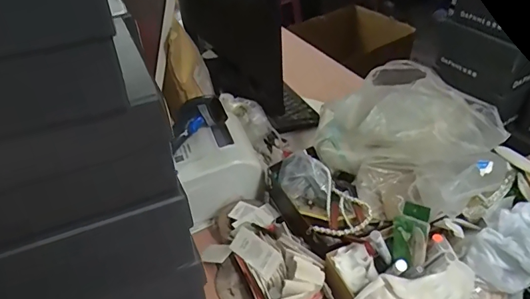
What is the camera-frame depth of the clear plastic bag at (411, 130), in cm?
76.0
